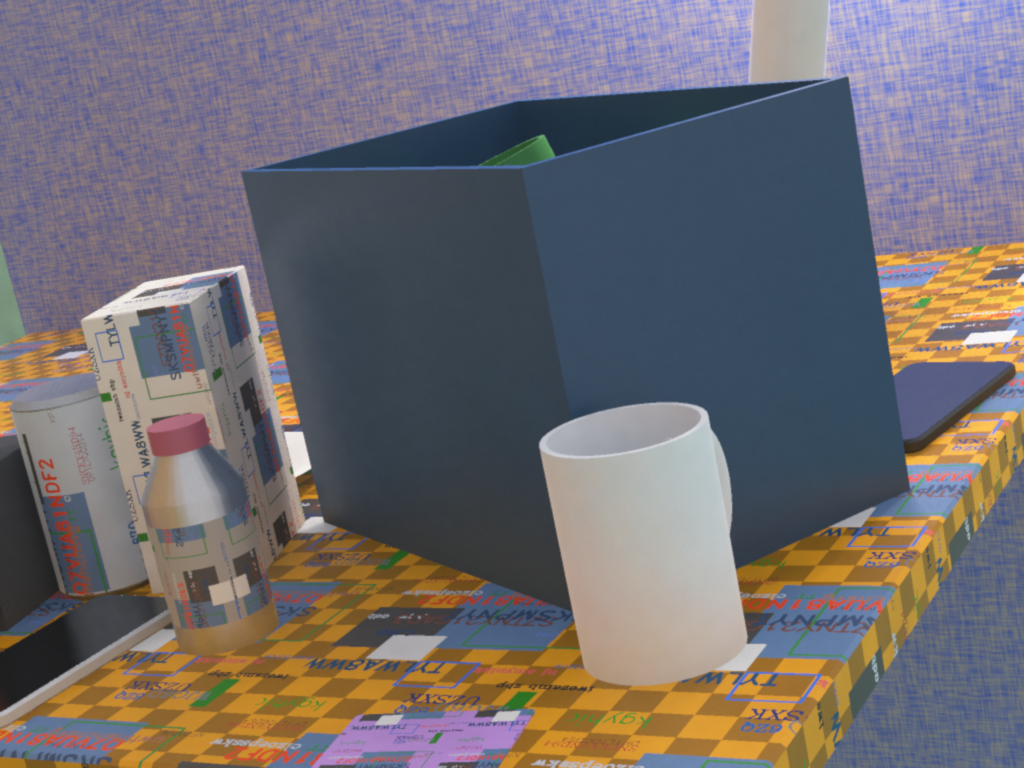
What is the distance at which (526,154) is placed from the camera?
96.4 centimetres

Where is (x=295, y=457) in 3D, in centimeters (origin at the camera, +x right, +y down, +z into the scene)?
(-14.9, 5.0, 119.0)

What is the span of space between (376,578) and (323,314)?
0.500ft

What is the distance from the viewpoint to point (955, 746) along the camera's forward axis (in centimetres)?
160.7

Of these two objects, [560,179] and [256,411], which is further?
[256,411]

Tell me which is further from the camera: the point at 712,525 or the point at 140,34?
the point at 140,34

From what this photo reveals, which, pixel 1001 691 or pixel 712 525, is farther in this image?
pixel 1001 691

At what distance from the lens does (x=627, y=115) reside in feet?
3.331

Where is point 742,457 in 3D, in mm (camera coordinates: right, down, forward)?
(113, 36, 851)

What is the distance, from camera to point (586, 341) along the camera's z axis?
793 millimetres

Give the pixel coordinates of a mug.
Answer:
(646, 542)

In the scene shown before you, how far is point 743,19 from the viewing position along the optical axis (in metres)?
1.489

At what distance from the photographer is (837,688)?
723mm

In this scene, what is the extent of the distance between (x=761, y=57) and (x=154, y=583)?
0.567 metres

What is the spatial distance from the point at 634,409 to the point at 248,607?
237mm

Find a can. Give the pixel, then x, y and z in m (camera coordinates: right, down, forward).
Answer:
[78,488], at (-0.247, 0.059, 0.987)

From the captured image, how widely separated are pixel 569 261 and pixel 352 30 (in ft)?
3.128

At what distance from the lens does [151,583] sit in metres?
0.994

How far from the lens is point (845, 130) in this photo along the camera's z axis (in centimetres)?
86.7
